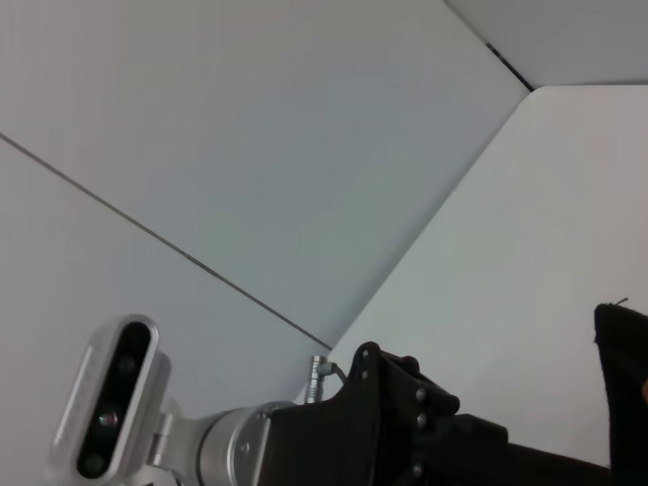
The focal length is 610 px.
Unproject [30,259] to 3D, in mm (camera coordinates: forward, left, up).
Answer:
(644, 312, -16)

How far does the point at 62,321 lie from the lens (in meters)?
0.670

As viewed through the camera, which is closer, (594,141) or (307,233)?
(594,141)

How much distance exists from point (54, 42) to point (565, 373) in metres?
0.550

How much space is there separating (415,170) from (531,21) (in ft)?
0.680

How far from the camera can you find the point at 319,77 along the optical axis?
2.271 feet

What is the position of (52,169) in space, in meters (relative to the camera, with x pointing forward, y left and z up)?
(0.630, 0.284, 0.076)

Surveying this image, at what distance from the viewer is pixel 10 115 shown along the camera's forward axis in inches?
23.87

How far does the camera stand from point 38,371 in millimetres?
674

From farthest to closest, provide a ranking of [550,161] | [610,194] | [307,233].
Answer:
1. [307,233]
2. [550,161]
3. [610,194]

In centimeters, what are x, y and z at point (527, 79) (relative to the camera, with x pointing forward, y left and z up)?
(74.7, -23.7, 20.0)

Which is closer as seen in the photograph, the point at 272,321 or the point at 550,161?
the point at 550,161

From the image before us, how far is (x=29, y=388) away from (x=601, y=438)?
0.574 m

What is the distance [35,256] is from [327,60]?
377 mm

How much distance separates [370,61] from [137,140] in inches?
10.79

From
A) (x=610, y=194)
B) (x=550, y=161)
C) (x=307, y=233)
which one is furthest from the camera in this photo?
(x=307, y=233)

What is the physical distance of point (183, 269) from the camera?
27.48 inches

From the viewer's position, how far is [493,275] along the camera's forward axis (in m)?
0.588

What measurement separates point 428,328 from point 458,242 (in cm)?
10.8

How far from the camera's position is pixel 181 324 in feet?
2.336

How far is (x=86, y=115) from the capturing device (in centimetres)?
62.7

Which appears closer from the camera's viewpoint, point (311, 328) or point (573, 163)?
point (573, 163)

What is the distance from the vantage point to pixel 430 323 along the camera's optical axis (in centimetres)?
62.3
